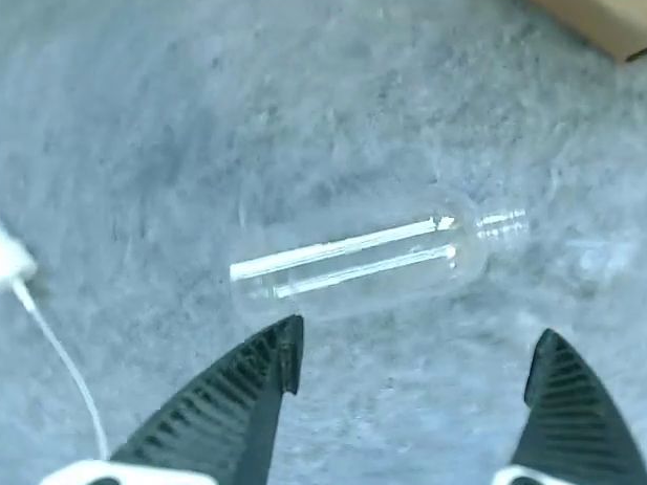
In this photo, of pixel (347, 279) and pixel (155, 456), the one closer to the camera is pixel (155, 456).
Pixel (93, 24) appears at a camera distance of 0.223 meters.
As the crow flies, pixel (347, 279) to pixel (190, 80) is 0.113 meters.
